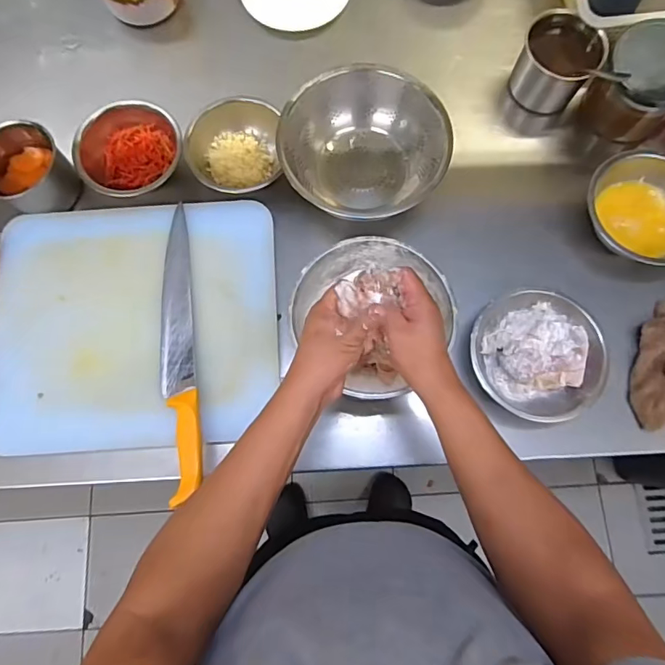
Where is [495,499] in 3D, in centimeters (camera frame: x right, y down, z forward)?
(14.6, 15.0, 43.2)

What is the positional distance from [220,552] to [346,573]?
0.372 ft

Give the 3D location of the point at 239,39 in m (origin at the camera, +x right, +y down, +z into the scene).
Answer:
(-0.157, -0.494, 0.811)

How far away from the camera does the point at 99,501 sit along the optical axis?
4.908ft

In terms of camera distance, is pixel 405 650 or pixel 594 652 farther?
pixel 594 652

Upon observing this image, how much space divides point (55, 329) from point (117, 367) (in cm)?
9.9

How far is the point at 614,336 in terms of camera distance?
69.1cm

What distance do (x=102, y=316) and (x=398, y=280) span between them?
1.420 ft

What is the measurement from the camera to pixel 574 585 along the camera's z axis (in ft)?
1.264

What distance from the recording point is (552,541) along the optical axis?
403 millimetres

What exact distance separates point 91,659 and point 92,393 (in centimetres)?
37.3

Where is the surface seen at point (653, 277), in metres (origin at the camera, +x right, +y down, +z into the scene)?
(0.467, -0.080, 0.701)

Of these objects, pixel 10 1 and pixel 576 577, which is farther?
pixel 10 1

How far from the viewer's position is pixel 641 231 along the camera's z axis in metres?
0.699

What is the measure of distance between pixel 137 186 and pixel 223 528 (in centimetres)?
51.8

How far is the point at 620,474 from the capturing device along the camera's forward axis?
1.462 m

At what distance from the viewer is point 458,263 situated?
2.452ft

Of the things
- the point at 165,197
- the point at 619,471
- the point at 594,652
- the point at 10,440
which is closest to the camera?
the point at 594,652

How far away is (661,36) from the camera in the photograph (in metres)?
0.677

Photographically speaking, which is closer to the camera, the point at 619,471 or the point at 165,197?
the point at 165,197

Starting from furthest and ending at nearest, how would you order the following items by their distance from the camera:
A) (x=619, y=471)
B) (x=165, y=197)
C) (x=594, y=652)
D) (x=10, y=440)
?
(x=619, y=471) → (x=165, y=197) → (x=10, y=440) → (x=594, y=652)

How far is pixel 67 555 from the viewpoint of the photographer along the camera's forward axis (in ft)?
4.899

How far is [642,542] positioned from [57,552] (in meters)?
1.790
